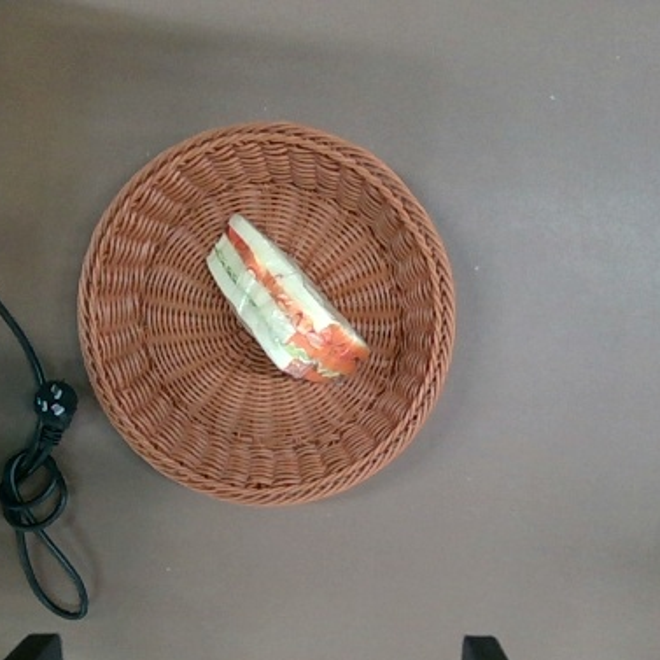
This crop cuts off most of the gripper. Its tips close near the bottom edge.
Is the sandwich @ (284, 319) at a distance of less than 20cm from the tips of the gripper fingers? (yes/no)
no
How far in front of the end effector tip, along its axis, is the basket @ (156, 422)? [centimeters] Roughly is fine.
41cm
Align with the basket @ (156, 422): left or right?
left
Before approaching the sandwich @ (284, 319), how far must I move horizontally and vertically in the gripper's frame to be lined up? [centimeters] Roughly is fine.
left 1cm / up 8cm
